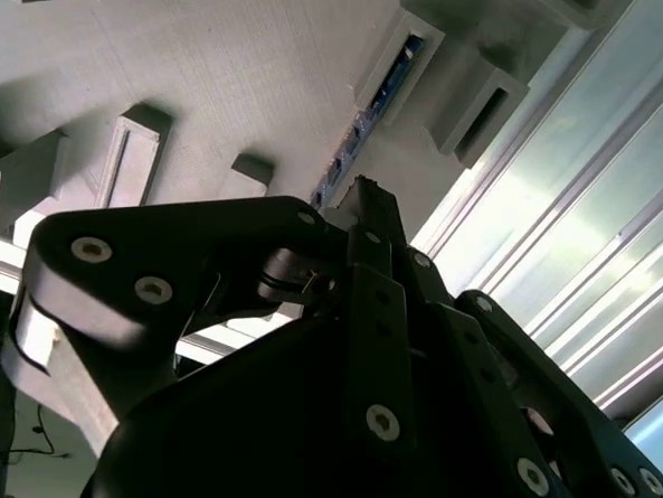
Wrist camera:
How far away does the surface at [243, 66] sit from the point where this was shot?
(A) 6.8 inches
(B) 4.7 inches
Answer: A
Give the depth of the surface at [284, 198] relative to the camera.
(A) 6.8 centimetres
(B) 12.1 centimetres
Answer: B
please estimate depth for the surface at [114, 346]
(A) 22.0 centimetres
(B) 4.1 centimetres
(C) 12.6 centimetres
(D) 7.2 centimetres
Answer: D
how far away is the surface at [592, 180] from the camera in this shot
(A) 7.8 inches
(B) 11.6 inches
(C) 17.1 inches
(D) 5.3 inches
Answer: A
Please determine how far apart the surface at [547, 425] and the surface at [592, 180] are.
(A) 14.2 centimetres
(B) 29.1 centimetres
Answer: A
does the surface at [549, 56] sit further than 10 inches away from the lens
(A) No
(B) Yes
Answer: A
